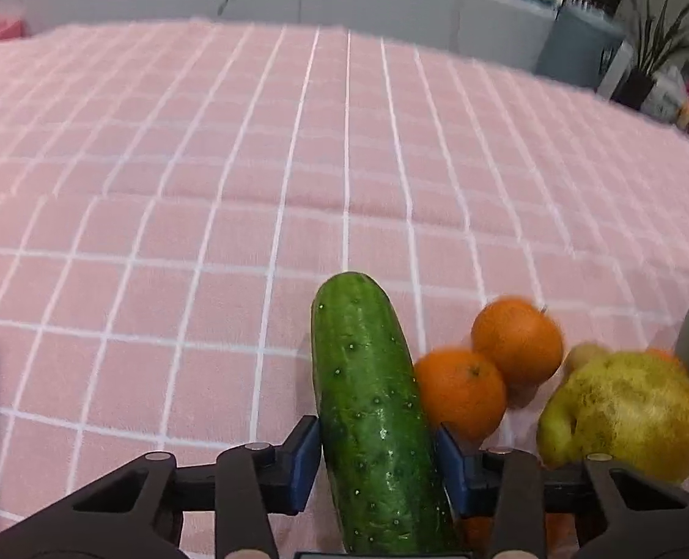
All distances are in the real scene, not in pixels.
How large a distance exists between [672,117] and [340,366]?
237.3cm

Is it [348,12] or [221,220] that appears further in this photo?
[348,12]

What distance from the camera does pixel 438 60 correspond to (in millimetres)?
476

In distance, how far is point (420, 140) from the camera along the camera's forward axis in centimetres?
34.4

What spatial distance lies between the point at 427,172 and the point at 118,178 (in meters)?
0.212

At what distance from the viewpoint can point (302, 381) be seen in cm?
19.8

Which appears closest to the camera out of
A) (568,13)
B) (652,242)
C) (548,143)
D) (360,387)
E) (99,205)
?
(360,387)

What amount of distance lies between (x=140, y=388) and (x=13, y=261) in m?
0.123

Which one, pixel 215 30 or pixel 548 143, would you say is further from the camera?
pixel 215 30

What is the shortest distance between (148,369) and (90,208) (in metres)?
0.123

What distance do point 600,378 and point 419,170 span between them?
221 mm

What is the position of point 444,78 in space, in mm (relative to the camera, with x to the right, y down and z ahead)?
(101, -215, 442)

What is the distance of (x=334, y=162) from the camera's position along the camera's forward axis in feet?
1.008

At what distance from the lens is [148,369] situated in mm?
190

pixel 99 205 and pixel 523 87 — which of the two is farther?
pixel 523 87

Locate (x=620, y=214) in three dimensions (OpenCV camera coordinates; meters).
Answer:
(0.236, -0.062, 0.340)

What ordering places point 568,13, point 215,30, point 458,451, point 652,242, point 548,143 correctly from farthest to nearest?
point 568,13 → point 215,30 → point 548,143 → point 652,242 → point 458,451

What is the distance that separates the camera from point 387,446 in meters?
0.125

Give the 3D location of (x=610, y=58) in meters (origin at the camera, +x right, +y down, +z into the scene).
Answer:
(0.897, -0.800, 1.257)

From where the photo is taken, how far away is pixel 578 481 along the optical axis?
3.25 inches

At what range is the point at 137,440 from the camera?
0.169m

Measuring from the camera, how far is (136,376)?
0.613 feet

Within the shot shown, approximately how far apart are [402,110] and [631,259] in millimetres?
225
